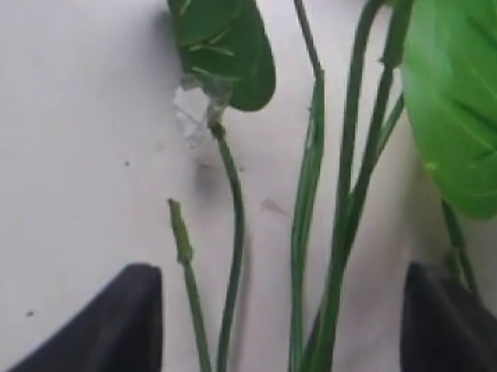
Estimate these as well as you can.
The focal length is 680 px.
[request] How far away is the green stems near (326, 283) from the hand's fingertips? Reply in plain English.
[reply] Straight-line range from the fingertips to the green stems near (326, 283): 0.105 m.
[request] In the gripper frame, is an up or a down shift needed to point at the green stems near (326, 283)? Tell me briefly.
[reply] Go down.
